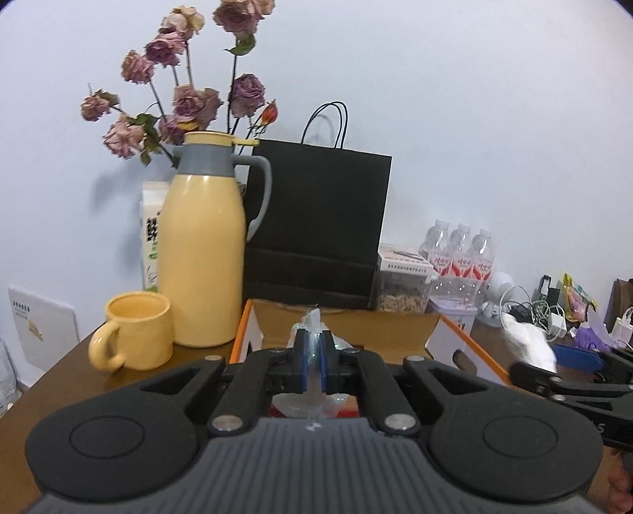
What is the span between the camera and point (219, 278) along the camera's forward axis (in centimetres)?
39.9

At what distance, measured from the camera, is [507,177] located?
1.986 ft

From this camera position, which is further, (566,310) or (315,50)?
(566,310)

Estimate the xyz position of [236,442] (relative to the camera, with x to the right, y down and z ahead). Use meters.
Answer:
(-0.016, 0.037, 0.052)

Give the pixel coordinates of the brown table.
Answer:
(59, 380)

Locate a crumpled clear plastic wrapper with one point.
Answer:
(313,322)

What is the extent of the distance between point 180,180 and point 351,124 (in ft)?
1.252

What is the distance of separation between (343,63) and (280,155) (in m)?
0.276

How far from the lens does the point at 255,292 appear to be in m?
0.544

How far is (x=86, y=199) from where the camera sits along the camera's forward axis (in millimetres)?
593

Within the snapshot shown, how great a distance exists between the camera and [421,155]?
0.593m

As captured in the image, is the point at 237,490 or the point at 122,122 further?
the point at 122,122

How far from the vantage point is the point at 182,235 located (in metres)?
0.364

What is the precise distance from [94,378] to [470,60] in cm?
95.9

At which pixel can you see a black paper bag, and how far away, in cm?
(317, 225), 52.1 cm

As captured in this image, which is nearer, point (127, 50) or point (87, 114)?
point (87, 114)

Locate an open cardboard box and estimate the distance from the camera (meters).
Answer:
(356, 328), 0.461 meters

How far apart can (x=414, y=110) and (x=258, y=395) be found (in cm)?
66.4

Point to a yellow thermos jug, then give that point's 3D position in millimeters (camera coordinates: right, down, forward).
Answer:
[202,245], at (-149, -25, 374)

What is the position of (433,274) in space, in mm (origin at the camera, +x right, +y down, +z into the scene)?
(225, 19, 530)

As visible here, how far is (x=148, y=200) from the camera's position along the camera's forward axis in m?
0.434

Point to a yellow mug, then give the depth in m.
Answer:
(139,332), 0.309 m

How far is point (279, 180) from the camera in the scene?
506 millimetres
